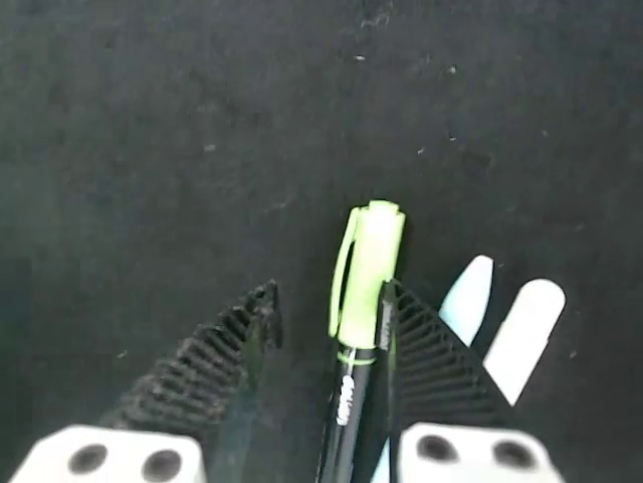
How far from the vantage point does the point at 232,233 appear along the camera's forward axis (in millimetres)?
134

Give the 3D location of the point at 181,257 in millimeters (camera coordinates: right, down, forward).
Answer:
(-40, 7, 136)

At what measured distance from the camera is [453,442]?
0.254ft

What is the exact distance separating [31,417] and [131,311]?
0.053m

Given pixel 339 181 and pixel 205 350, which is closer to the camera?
pixel 205 350

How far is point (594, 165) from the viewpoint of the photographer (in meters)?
0.125

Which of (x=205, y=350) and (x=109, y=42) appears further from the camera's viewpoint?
(x=109, y=42)

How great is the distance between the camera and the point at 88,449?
0.246 feet

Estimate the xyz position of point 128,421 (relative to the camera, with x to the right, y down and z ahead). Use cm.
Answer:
(-3.4, 3.3, 8.2)

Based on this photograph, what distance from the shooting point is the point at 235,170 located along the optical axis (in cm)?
13.0

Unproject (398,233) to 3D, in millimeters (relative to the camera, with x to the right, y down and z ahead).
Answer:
(23, 0, 127)

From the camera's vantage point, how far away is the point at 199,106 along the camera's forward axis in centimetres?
12.6

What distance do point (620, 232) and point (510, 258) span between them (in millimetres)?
31

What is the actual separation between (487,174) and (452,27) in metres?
0.040

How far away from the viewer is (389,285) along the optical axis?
12.3 cm

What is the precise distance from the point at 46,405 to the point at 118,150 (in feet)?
0.289

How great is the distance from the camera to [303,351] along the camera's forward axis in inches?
5.59

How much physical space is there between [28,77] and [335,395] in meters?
0.125

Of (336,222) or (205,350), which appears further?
(336,222)

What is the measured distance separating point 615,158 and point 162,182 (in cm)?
12.6

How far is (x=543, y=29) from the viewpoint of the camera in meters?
0.118
